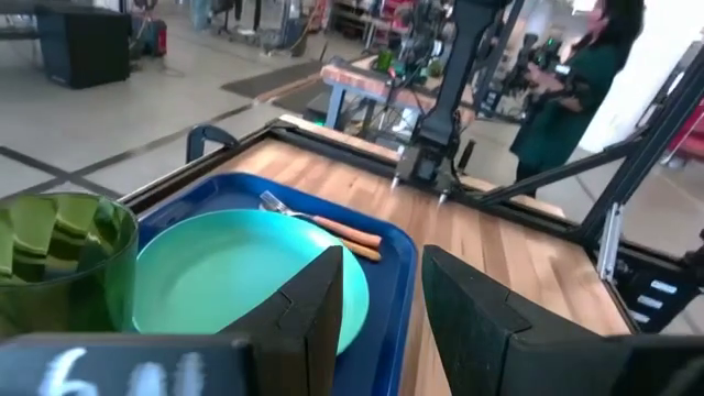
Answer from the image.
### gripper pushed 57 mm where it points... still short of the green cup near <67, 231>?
yes

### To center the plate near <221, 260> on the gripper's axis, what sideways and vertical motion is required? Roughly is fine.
left 175 mm, down 162 mm

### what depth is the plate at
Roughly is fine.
438 mm

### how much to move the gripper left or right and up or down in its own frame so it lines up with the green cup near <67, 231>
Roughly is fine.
left 216 mm, down 51 mm

